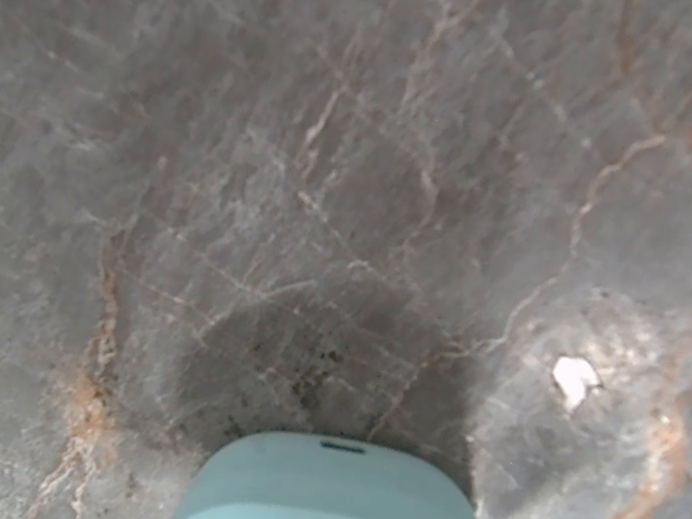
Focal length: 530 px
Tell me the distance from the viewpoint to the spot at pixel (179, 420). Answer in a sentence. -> I'd estimate 10.5 centimeters.
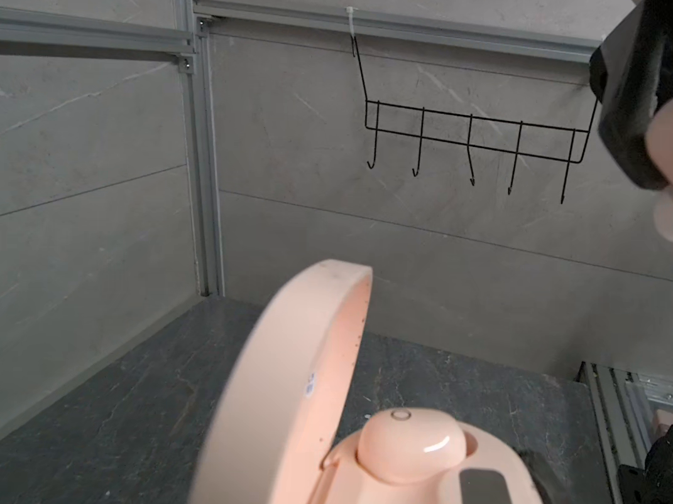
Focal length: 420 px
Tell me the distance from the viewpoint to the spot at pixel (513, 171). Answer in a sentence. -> I'd estimate 62.1 centimeters.
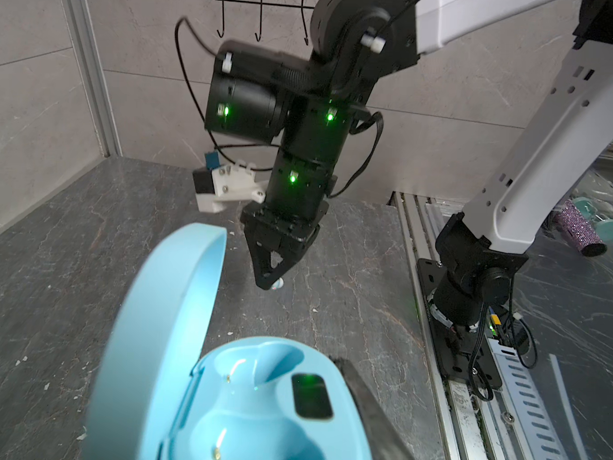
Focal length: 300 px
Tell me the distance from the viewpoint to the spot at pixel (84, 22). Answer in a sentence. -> I'd estimate 56.3 centimeters.
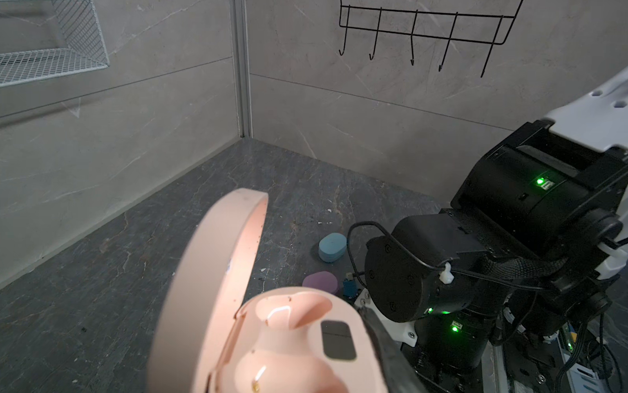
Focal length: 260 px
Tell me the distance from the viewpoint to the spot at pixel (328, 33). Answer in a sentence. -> I'd estimate 64.2 centimeters.
